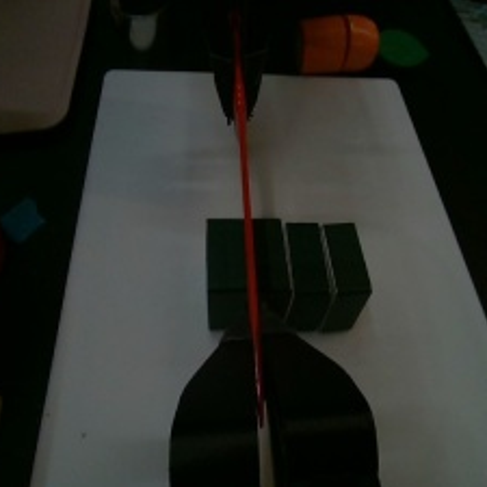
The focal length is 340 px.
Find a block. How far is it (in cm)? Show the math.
Pixel: (351, 286)
Endpoints: (330, 277), (366, 277)
Span in the image = 366 − 330 = 36 px
Actual span ≈ 2.0 cm
Depth = focal length × actual span ÷ span in the image = 340 × 2.0 ÷ 36 = 18.9 cm
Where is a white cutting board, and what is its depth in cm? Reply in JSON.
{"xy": [425, 356], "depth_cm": 20.5}
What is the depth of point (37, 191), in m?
0.243
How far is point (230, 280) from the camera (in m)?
0.172
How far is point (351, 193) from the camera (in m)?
0.259
